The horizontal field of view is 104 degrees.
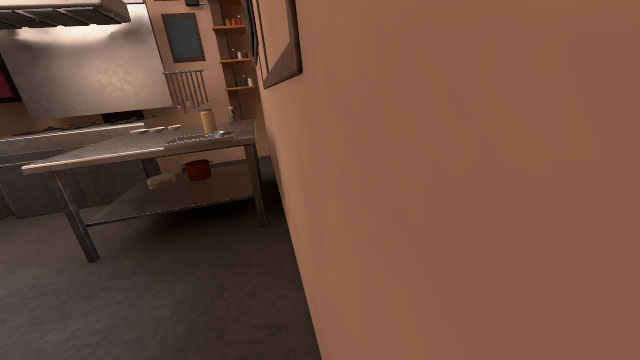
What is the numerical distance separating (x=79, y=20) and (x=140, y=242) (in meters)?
2.847

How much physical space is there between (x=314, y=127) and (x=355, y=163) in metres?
0.199

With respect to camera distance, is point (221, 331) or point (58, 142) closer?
point (221, 331)

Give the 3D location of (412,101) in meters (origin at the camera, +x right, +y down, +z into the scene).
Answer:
(0.057, -0.048, 0.156)

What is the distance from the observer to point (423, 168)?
0.513 ft

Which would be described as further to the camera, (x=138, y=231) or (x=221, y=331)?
(x=138, y=231)

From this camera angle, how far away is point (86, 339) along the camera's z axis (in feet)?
4.504

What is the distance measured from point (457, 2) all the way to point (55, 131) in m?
4.419

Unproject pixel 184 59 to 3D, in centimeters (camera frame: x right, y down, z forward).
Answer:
(-222.5, -197.8, 417.5)

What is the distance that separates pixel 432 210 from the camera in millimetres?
155

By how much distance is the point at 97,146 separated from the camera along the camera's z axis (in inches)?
89.10

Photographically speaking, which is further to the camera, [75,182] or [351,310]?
[75,182]

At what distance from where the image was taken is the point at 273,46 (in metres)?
0.904

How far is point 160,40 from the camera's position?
13.234ft

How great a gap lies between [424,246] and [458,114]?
0.090 m

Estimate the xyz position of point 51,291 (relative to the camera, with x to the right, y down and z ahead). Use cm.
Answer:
(-187.2, 77.8, 177.3)

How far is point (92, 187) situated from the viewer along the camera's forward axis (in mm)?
3161

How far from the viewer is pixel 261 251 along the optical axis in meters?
1.983

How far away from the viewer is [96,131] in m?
2.989

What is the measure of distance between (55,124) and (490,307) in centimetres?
589.7

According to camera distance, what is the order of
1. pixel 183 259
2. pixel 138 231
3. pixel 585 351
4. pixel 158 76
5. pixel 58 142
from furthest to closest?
1. pixel 158 76
2. pixel 58 142
3. pixel 138 231
4. pixel 183 259
5. pixel 585 351

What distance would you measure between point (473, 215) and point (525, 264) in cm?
2.9

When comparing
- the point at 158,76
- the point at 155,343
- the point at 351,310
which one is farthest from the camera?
the point at 158,76
